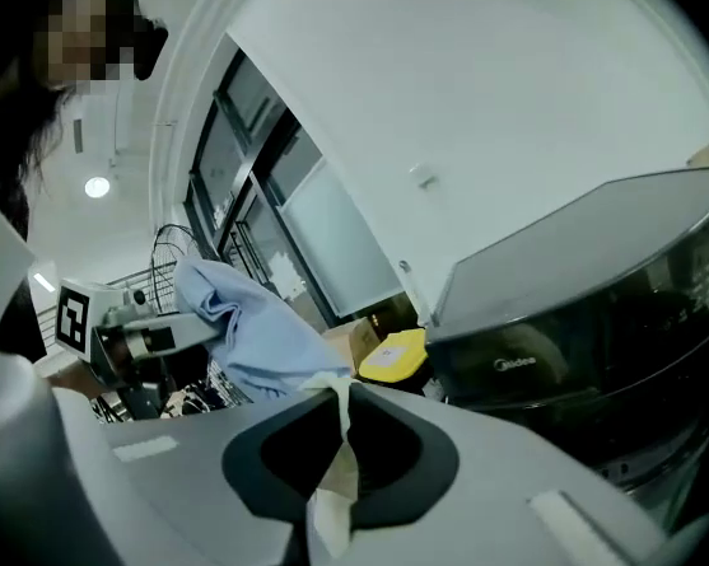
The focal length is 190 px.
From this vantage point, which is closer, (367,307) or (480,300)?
(480,300)

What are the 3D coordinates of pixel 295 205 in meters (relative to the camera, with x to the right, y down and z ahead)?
(-0.542, -0.730, 1.689)

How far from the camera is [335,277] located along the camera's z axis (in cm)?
170.9

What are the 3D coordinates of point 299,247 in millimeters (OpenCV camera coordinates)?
(-534, -352, 1826)

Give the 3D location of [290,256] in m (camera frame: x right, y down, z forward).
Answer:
(-0.617, -0.264, 1.806)

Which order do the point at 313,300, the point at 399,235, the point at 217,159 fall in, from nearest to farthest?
1. the point at 399,235
2. the point at 313,300
3. the point at 217,159

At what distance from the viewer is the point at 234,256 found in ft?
8.202

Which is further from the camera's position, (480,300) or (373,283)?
(373,283)

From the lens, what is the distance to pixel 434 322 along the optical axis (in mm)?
282

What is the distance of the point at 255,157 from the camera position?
63.77 inches

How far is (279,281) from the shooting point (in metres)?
2.150

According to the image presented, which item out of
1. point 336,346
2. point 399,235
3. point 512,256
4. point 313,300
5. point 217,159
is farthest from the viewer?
point 217,159

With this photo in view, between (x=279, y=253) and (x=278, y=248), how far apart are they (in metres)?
0.057

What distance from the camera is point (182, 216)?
10.562 ft

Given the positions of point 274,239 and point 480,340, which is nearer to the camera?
point 480,340

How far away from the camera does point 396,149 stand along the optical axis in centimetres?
82.5

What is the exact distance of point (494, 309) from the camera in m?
0.204

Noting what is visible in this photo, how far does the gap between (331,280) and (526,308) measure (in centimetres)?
163.2

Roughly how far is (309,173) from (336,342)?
1380 mm

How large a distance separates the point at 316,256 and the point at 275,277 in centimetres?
73.8

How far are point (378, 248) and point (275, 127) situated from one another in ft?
4.777

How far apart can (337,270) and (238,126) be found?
7.511 feet

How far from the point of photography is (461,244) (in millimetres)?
822
